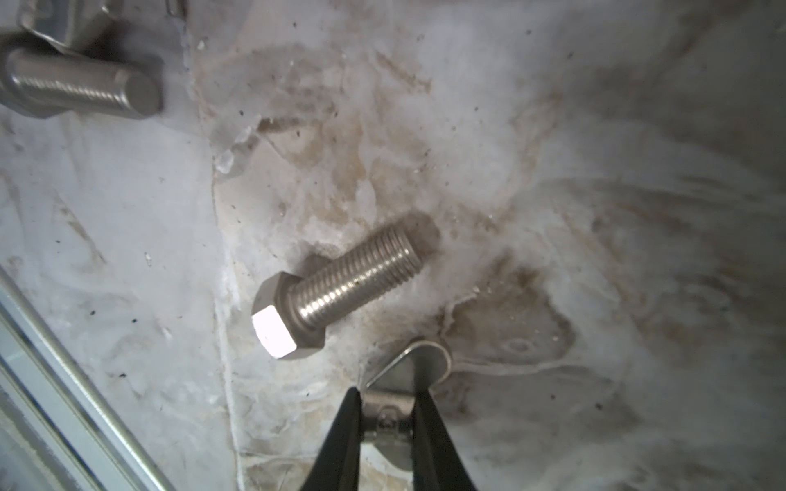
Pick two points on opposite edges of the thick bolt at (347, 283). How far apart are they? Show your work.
Actual span ≈ 4.9 cm
Opposite edges: (257, 334), (412, 248)
Span in the image = √((412 − 257)² + (334 − 248)²) = 177 px
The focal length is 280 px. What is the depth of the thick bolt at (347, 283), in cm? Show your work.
Distance from the camera = focal length × actual span / span in the image = 280 × 4.9 / 177 = 7.8 cm
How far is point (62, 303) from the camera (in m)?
0.13
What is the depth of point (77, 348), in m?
0.14
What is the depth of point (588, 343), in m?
0.08
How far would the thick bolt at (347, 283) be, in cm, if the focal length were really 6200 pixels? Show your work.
Distance from the camera = focal length × actual span / span in the image = 6200 × 4.9 / 177 = 171.6 cm
